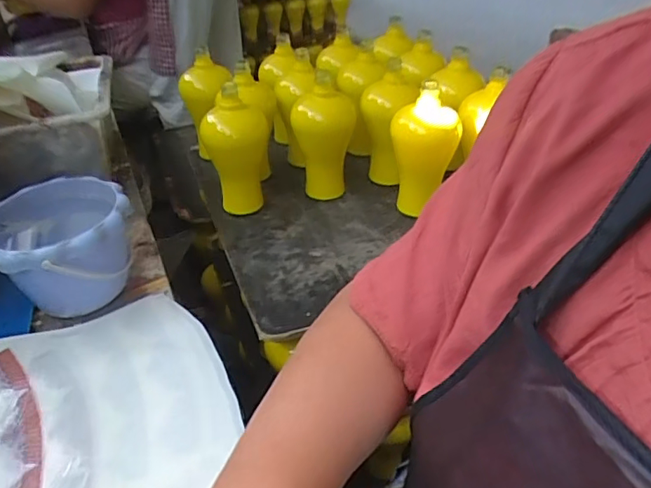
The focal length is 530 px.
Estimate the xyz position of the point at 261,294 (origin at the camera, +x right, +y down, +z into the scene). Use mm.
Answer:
(-90, 70, 728)

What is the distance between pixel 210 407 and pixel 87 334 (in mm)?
183

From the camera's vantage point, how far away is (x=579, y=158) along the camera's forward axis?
23.6cm

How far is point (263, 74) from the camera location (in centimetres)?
111.9

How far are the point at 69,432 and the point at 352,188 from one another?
0.66 meters

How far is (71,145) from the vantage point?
74.4 cm

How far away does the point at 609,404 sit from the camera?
21.6 cm

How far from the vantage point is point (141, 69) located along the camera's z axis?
6.529 feet

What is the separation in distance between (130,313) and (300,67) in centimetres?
59.8

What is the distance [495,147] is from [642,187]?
0.07 metres

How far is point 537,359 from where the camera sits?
0.23m

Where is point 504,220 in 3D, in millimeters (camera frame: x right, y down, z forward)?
(87, -12, 261)

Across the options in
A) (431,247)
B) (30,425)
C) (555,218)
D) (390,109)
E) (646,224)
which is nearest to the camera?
(646,224)

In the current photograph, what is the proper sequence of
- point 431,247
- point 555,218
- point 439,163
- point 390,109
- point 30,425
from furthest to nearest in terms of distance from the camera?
point 390,109
point 439,163
point 30,425
point 431,247
point 555,218

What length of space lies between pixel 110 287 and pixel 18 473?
0.20 m

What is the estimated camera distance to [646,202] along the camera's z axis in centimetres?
21.5

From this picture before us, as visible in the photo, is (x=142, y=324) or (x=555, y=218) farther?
(x=142, y=324)

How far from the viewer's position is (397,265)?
1.139ft

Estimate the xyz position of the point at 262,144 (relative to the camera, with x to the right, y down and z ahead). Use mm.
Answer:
(-113, -176, 929)

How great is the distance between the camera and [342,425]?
308 mm

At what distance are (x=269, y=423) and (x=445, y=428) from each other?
100 mm

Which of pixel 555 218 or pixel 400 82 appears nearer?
pixel 555 218

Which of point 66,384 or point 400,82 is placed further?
point 400,82
